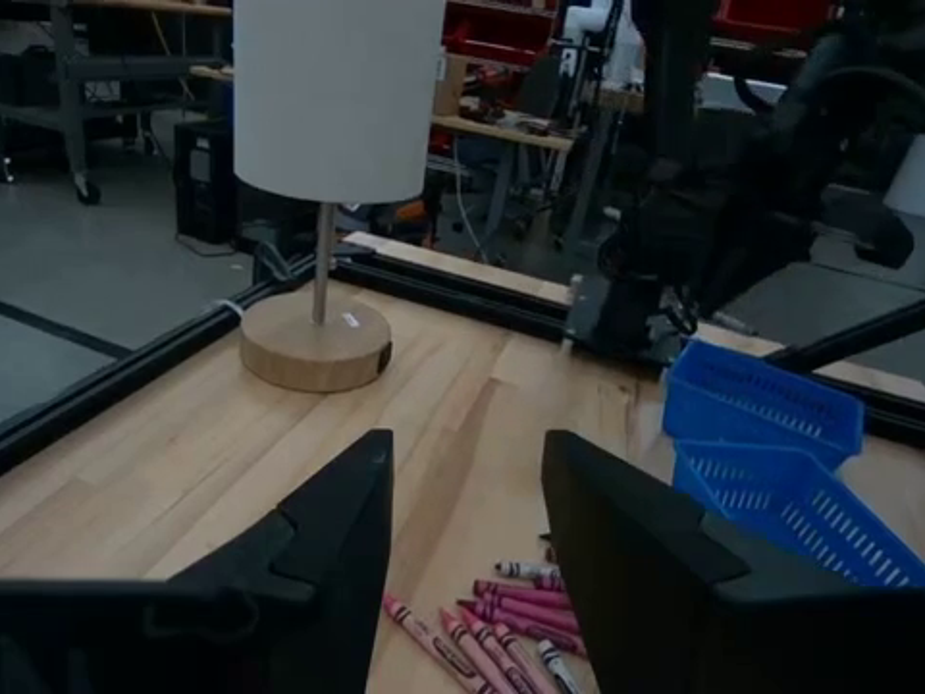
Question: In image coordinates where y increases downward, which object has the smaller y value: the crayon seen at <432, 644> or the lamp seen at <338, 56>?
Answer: The lamp

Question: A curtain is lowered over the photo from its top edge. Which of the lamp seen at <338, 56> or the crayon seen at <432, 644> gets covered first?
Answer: The lamp

